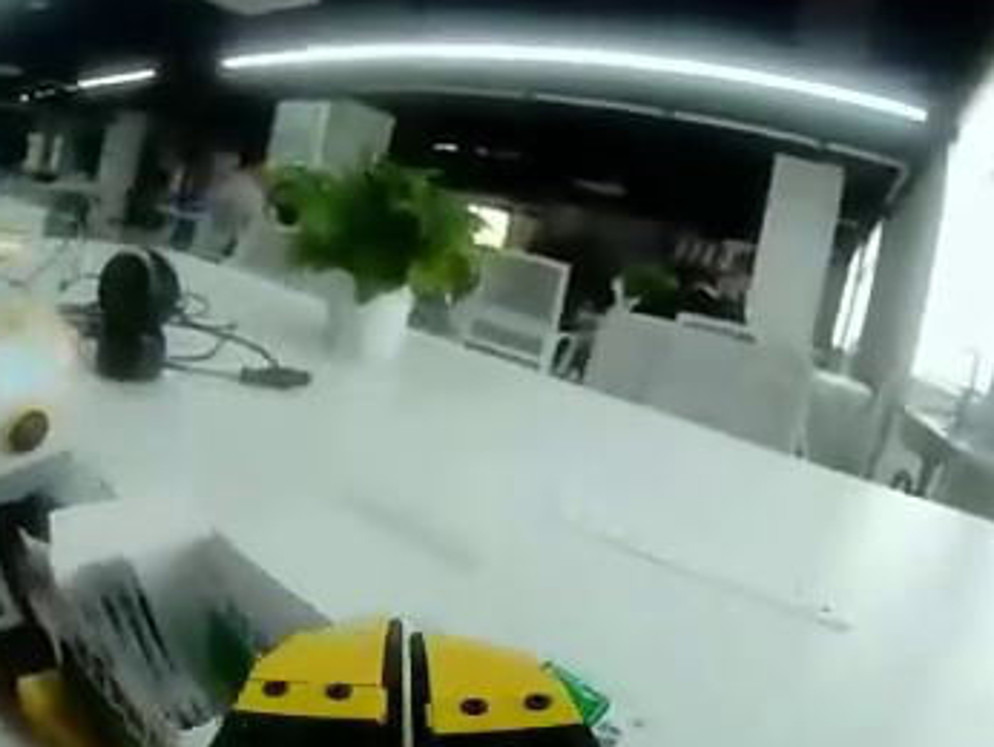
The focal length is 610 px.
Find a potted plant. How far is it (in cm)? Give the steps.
Position in the image: (389, 234)
Opposite edges: (318, 272), (465, 206)
Size in the image = sqrt((465 - 318)^2 + (272 - 206)^2) = 161 px
Physical size ≈ 24.6 cm
Distance = focal length * physical size / size in the image = 610 * 24.6 / 161 = 93.2 cm
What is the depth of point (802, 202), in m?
3.736
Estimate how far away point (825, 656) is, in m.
0.319
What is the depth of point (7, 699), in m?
0.172
